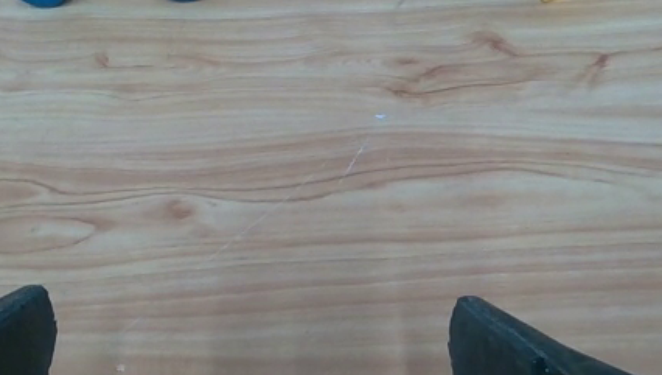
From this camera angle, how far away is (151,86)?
0.881 ft

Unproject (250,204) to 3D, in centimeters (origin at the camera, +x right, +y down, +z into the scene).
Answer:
(-2.9, 0.6, 23.8)

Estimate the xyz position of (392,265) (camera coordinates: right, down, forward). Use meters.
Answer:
(0.020, 0.026, 0.225)

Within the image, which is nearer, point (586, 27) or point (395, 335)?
point (395, 335)

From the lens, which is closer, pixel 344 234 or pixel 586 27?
pixel 344 234

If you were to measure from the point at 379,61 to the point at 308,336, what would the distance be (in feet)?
0.384

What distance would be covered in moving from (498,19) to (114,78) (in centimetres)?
15.9

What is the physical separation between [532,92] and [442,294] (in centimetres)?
9.1

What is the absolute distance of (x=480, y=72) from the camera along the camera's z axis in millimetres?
267

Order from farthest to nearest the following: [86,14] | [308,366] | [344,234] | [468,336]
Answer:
1. [86,14]
2. [344,234]
3. [308,366]
4. [468,336]

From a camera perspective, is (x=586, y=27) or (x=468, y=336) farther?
(x=586, y=27)

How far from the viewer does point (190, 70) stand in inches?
10.70

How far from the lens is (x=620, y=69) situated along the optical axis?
0.265 metres

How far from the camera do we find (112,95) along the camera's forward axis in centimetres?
26.7

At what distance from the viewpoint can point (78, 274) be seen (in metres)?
0.225

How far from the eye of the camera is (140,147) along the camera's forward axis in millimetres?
253

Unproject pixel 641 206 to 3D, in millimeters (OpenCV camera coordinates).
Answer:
(104, 7, 234)

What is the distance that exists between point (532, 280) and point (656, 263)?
0.041 m

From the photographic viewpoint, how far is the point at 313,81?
0.874 ft

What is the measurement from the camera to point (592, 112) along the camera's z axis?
0.837 feet

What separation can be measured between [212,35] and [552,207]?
0.499ft

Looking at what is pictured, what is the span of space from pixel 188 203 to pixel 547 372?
166 millimetres

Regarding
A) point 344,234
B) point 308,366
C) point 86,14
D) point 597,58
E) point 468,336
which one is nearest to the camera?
point 468,336
